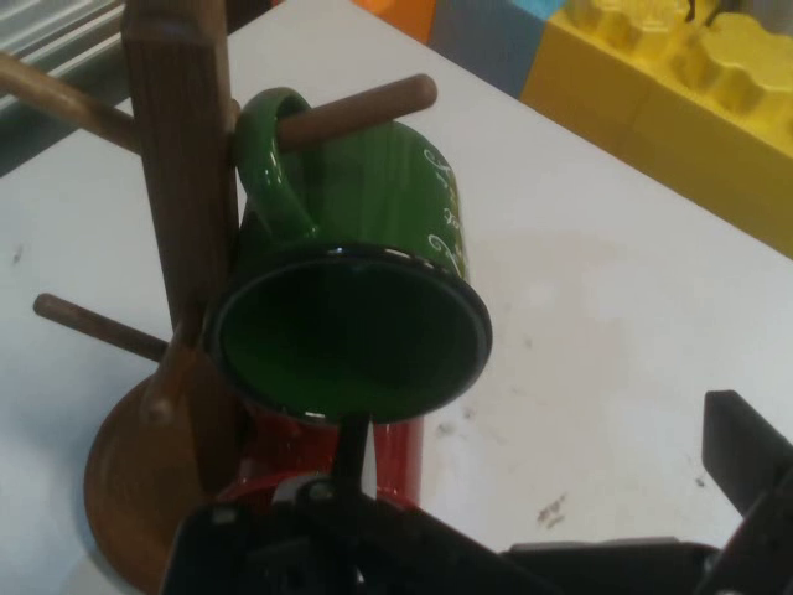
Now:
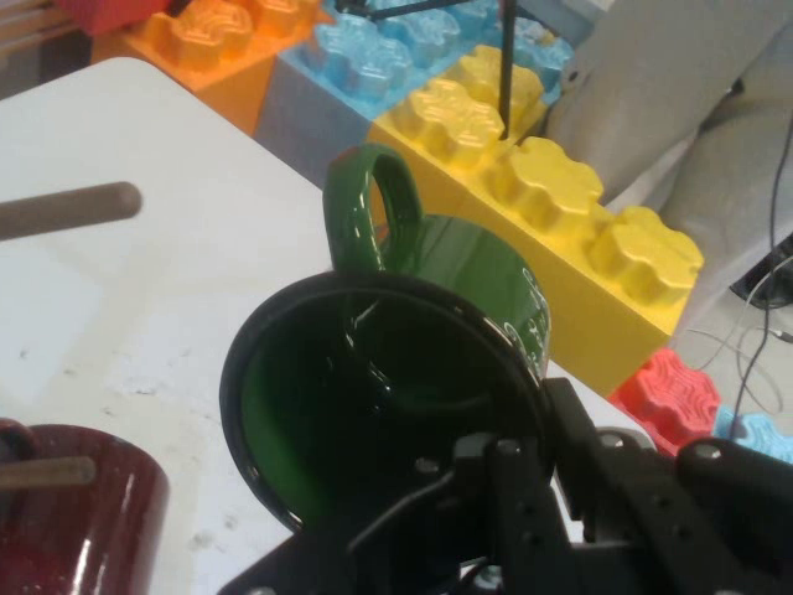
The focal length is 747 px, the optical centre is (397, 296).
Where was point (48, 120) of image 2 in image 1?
[254, 60]
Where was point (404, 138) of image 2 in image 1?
[581, 33]
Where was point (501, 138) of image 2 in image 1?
[687, 19]
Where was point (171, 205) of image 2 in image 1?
hidden
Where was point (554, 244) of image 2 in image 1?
[757, 128]
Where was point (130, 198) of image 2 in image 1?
[429, 90]
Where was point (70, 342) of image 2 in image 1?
hidden
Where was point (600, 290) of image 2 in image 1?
out of view
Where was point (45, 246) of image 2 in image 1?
hidden
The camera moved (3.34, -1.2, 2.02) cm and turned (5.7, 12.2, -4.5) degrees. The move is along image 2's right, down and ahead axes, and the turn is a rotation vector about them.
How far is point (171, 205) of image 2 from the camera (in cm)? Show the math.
Same point in image 1: hidden, so can't triangulate
Depth by eye ≈ 59.4 cm
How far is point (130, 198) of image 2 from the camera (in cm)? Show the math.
Same point in image 1: (429, 90)
Lens distortion: small
Without the rotation = (429, 90) rotated by (-5.7, -12.2, 4.5) degrees = (283, 163)
Disparity in x = 283 - 130 = 153 px
Pixels from centre = 283 - 397 = -114 px
Depth = (focal length · move right - pixels from centre · move ahead) / disparity = (747 · 3.34 - (-114) · 2.02) / 153 = (2494.98 - (-230.28)) / 153 = 2725.26 / 153 = 17.8 cm
